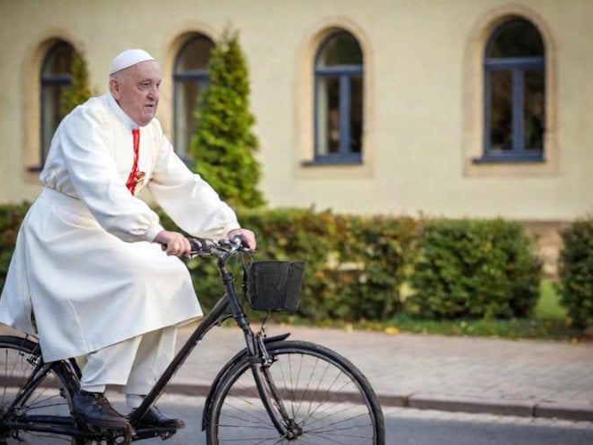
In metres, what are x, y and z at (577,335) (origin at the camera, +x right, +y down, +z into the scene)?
(2.67, 1.07, 11.19)

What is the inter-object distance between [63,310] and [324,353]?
1202 mm

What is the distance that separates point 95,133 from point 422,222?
308 inches

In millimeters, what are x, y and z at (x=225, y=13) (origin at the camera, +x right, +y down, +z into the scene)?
(-1181, -3461, 19544)

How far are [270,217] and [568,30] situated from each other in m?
6.56

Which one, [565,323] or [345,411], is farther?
[565,323]

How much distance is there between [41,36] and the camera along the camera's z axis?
2155cm

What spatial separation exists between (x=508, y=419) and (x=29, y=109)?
16007mm

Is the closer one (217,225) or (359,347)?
(217,225)

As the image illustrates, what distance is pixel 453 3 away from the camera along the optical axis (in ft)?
57.9

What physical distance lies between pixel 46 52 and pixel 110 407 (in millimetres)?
17592

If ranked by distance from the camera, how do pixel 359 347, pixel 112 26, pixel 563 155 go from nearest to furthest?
pixel 359 347, pixel 563 155, pixel 112 26

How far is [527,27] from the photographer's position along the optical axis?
17.5 meters

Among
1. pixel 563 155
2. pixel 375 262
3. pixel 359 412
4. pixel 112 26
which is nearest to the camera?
pixel 359 412

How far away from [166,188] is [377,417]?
147cm

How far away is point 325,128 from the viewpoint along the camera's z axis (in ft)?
62.7

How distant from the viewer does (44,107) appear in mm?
22144

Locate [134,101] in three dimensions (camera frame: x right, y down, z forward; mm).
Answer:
(-707, -530, 5143)

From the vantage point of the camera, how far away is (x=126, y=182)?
5.25 m

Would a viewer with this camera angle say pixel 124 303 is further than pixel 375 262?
No

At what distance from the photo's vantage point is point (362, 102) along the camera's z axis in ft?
61.3

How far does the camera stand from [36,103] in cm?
2202

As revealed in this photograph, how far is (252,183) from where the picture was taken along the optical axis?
15.9 metres
